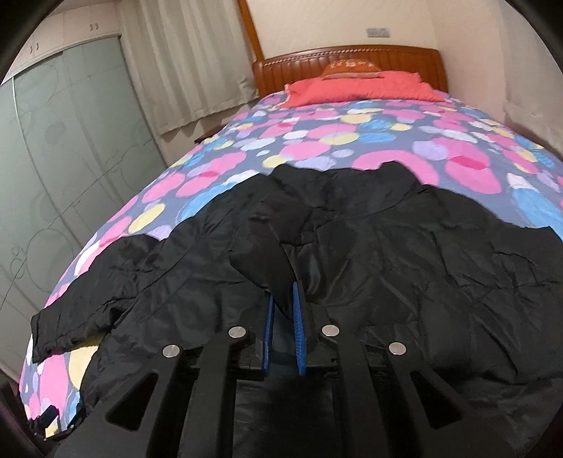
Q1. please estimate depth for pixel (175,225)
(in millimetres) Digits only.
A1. 329

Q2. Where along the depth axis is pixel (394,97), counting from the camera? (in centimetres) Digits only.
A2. 80.4

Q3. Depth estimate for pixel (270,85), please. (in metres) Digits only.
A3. 1.311

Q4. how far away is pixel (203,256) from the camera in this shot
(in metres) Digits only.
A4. 0.212

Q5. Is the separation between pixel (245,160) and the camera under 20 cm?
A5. No.

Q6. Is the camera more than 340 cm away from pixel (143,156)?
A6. No.

